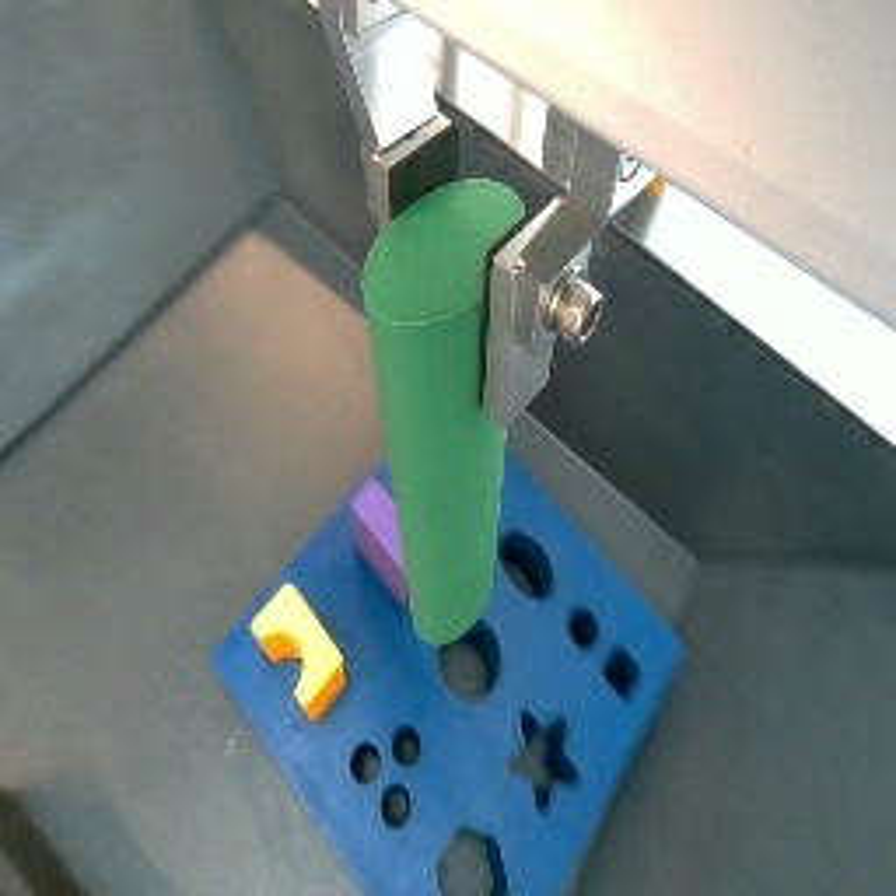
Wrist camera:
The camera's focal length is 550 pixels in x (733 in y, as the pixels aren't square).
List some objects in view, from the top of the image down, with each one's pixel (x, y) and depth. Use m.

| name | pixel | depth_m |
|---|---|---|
| purple block | [372, 512] | 0.342 |
| yellow arch block | [285, 628] | 0.312 |
| blue shape sorting board | [519, 740] | 0.350 |

